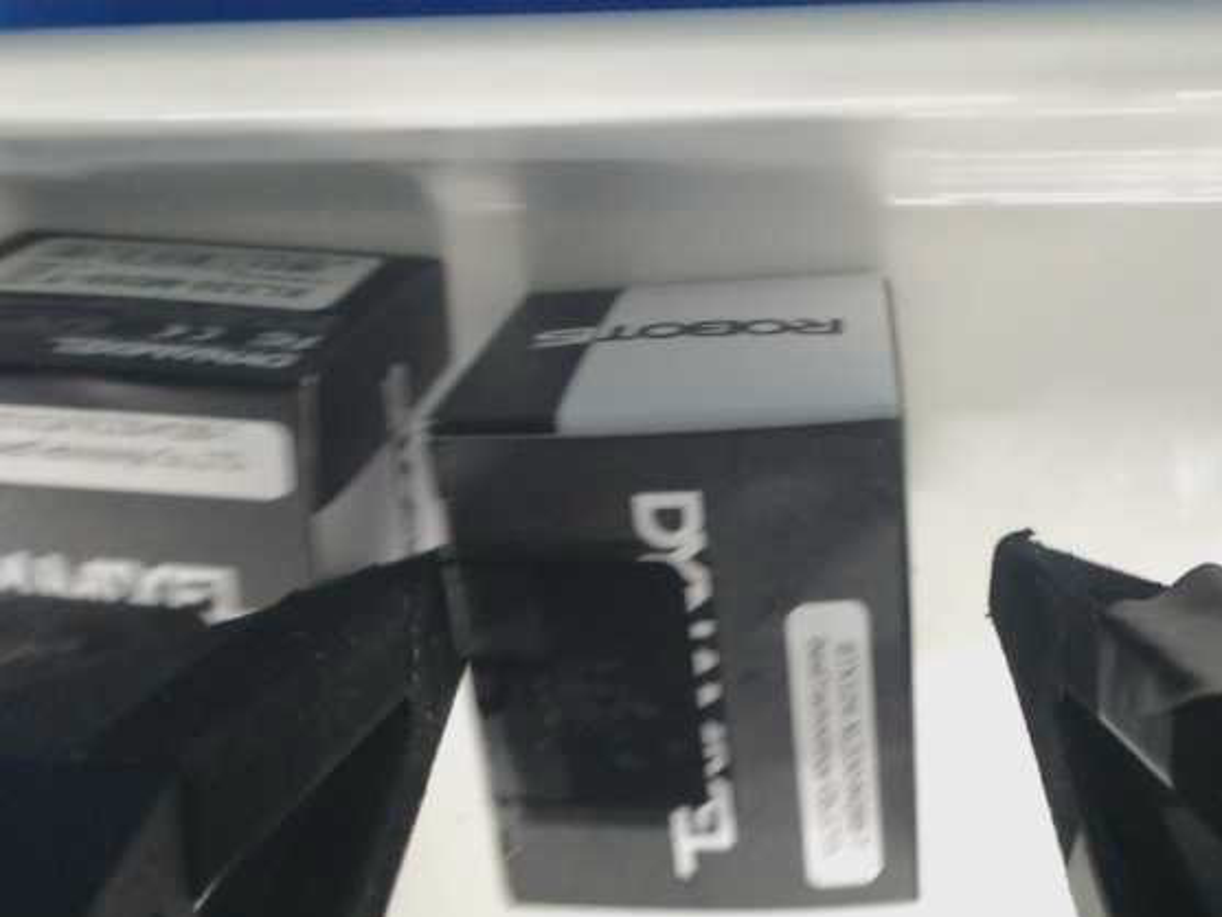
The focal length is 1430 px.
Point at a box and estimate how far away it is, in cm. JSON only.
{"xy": [670, 459], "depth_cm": 13.5}
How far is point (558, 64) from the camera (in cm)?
16.5
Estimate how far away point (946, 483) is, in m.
0.19
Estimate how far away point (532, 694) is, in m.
0.15
